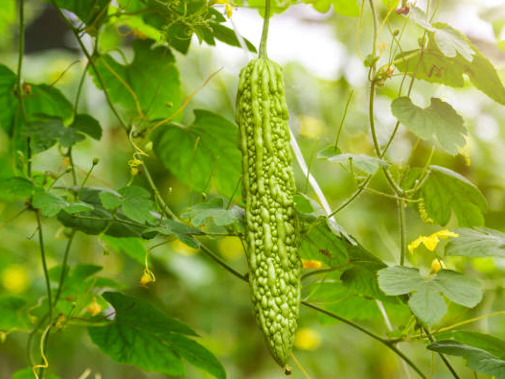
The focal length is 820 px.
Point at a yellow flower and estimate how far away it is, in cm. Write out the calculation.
Pixel: (431, 240)
Endpoints: (407, 248), (456, 233)
Size in the image = √((456 - 407)² + (248 - 233)²) = 51 px
Real size ≈ 4.1 cm
Distance from the camera = focal length · real size / size in the image = 820 · 4.1 / 51 = 65.9 cm
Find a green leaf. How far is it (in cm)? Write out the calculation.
Pixel: (430, 290)
Endpoints: (378, 282), (481, 297)
Size in the image = √((481 - 378)² + (297 - 282)²) = 104 px
Real size ≈ 7.5 cm
Distance from the camera = focal length · real size / size in the image = 820 · 7.5 / 104 = 59.1 cm
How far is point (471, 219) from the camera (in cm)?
74.7
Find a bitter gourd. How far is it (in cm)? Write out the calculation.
Pixel: (268, 203)
Endpoints: (257, 59), (280, 365)
Size in the image = √((280 - 257)² + (365 - 59)²) = 307 px
Real size ≈ 22.9 cm
Distance from the camera = focal length · real size / size in the image = 820 · 22.9 / 307 = 61.2 cm
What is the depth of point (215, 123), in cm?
81.0
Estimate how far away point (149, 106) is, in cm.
84.2
